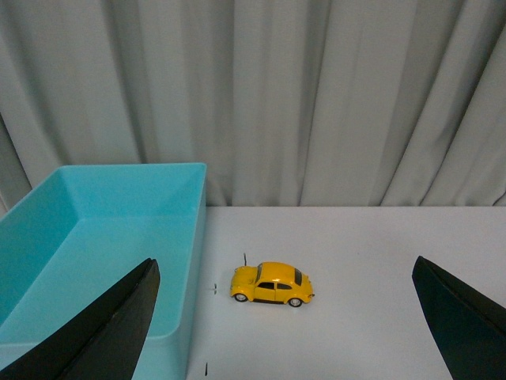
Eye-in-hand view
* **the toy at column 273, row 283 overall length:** 0.102 meters
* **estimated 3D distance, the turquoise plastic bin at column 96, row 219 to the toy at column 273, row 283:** 0.342 meters
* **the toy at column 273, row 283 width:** 0.050 meters
